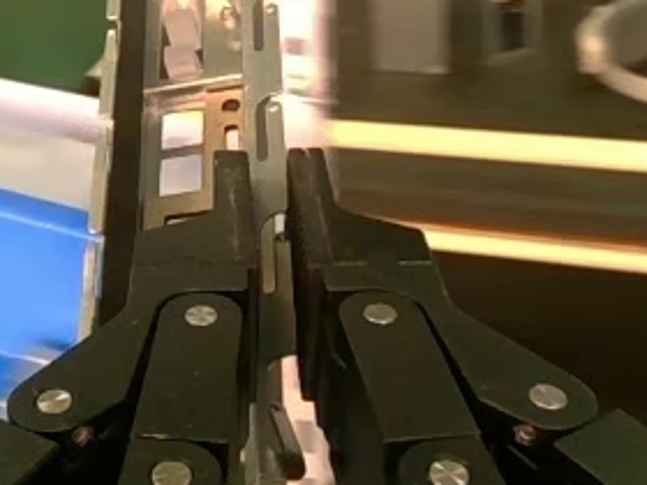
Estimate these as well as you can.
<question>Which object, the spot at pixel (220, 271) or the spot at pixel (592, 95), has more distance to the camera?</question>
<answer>The spot at pixel (592, 95).</answer>
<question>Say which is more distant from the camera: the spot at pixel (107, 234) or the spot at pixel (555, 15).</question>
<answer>The spot at pixel (555, 15).</answer>
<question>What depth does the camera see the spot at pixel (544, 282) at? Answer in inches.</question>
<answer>59.7 inches.</answer>
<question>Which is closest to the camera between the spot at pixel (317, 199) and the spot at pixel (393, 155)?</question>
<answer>The spot at pixel (317, 199).</answer>
